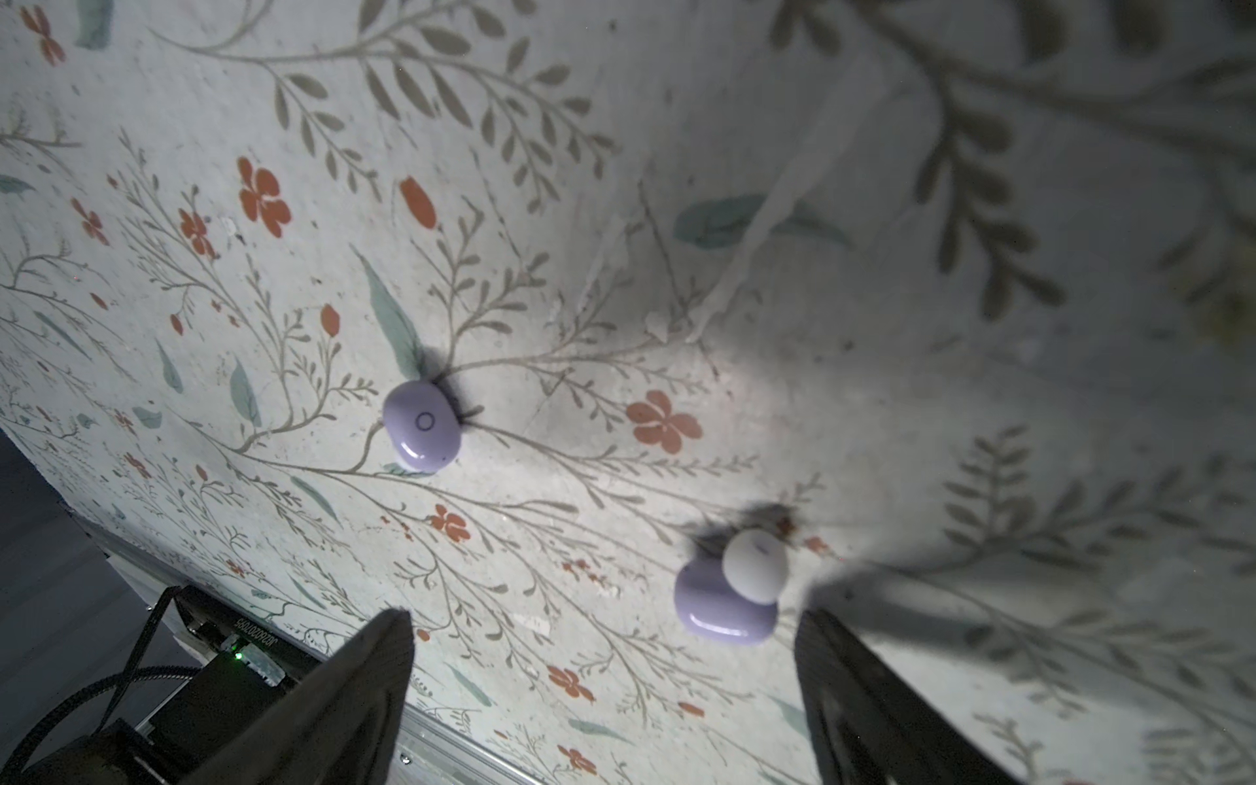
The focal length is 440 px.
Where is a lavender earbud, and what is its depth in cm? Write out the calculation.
Position in the image: (420, 420)
Opposite edges: (403, 383), (441, 467)
Size in pixels = √((441 - 403)² + (467 - 383)²) = 92 px
Physical size ≈ 2.1 cm
Distance from the camera = focal length × physical size / size in pixels = 440 × 2.1 / 92 = 10.0 cm
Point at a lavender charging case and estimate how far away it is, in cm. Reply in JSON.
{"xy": [717, 614], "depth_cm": 8.9}
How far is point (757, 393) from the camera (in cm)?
7.7
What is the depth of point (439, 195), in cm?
8.4
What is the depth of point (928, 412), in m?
0.07
